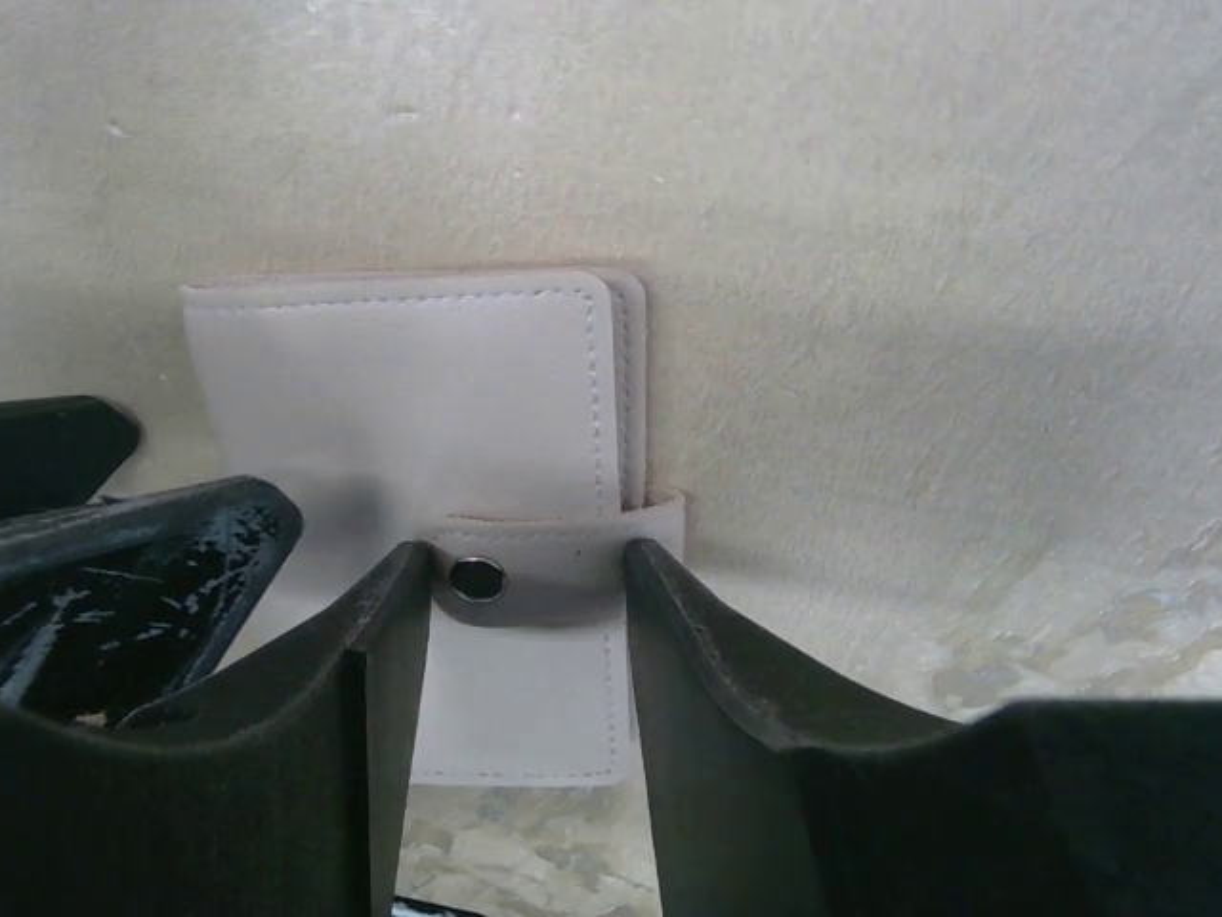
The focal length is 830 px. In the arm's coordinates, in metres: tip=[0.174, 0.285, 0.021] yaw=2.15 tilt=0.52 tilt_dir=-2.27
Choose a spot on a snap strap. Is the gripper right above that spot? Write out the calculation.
Snap strap: pixel (552, 566)
Going straight down, the gripper lands at: (529, 546)
Offset right in the image ~ 0.004 m
Offset up in the image ~ -0.005 m
Image right, in the arm's axes = (cos(yaw), sin(yaw)) = (cos(2.15), sin(2.15)) = (-0.547, 0.837)
Image up, in the arm's axes = (-sin(yaw), cos(yaw)) = (-0.837, -0.547)
Move = offset right * image right + offset up * image up = 0.004 * (-0.547, 0.837) + (-0.005) * (-0.837, -0.547) = (0.002, 0.006) m
Target = tip + move = (0.174, 0.285) + (0.002, 0.006) = (0.176, 0.291) m
Distance to move = sqrt(0.002**2 + 0.006**2) = 0.006 m
Lined up (within 0.02 m)? 0.006 < 0.02, so yes
